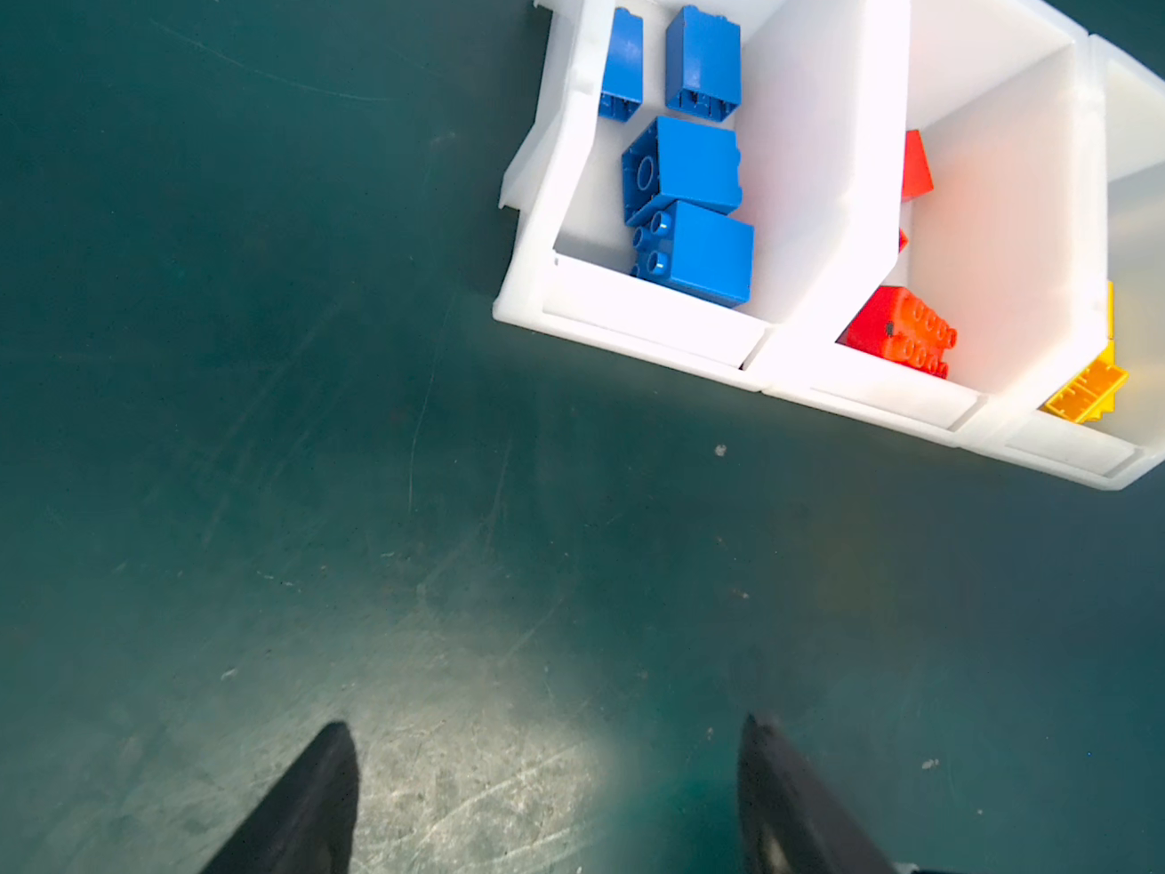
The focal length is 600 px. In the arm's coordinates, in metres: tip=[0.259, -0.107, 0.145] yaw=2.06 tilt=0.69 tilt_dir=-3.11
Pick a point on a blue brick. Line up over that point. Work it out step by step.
Blue brick: pixel (695, 247)
Going straight down, the gripper lands at: (415, 581)
Gap right in the picture ≈ 0.103 m
Gap up in the picture ≈ 0.121 m
Picture right, in the arm's axes = (cos(yaw), sin(yaw)) = (cos(2.06), sin(2.06)) = (-0.470, 0.883)
Picture up, in the arm's axes = (-sin(yaw), cos(yaw)) = (-0.883, -0.470)
Move = gap right · picture right + gap up · picture up = 0.103 · (-0.470, 0.883) + 0.121 · (-0.883, -0.470) = (-0.155, 0.034) m
Goal = tip + move = (0.259, -0.107) + (-0.155, 0.034) = (0.104, -0.073) m
Length of the move = √((-0.155)² + 0.034²) = 0.159 m
Lined up to begin with (within 0.02 m)? 0.159 ≥ 0.02, so no
